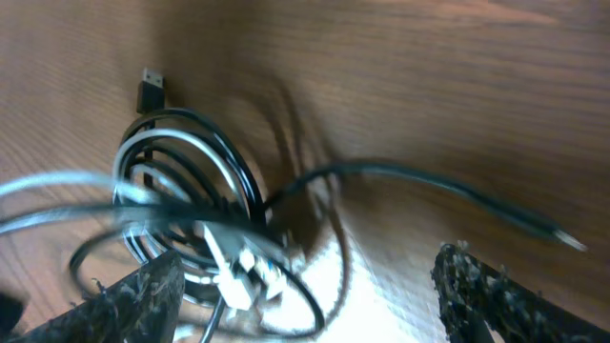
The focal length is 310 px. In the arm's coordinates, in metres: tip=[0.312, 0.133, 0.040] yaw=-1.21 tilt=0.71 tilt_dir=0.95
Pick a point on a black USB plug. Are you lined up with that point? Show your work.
Black USB plug: pixel (151, 91)
Where the gripper would land, going straight down: (349, 261)
Error right in the picture ≈ -0.120 m
Error up in the picture ≈ 0.096 m
Picture right, in the arm's axes = (cos(yaw), sin(yaw)) = (cos(-1.21), sin(-1.21)) = (0.353, -0.936)
Picture up, in the arm's axes = (-sin(yaw), cos(yaw)) = (0.936, 0.353)
Move = error right * picture right + error up * picture up = -0.120 * (0.353, -0.936) + 0.096 * (0.936, 0.353) = (0.047, 0.146) m
Target = tip + move = (0.312, 0.133) + (0.047, 0.146) = (0.359, 0.279) m
Distance to move = sqrt(0.047^2 + 0.146^2) = 0.153 m
Lined up (within 0.02 m)? 0.153 >= 0.02, so no
